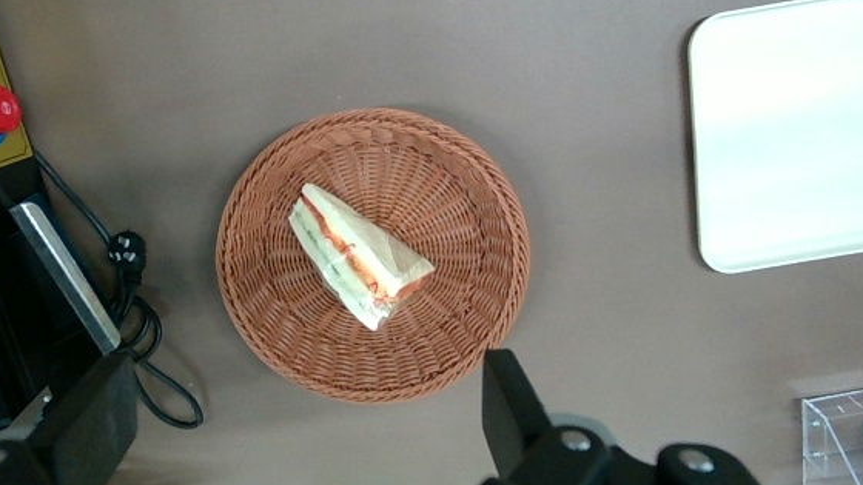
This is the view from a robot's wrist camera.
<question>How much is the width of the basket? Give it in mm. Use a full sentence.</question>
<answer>The width of the basket is 291 mm.</answer>
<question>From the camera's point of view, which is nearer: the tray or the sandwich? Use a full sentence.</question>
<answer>Of the tray and the sandwich, the one in front from the camera's view is the sandwich.</answer>
